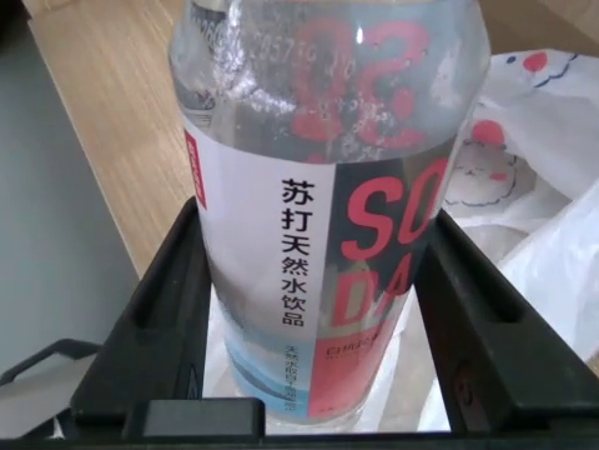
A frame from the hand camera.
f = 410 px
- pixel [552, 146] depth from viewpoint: 27.2 cm
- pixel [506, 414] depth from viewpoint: 7.0 cm
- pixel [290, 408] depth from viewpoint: 13.0 cm
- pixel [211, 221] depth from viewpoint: 8.8 cm
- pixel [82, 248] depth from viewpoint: 101.6 cm
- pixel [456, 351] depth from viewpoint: 8.9 cm
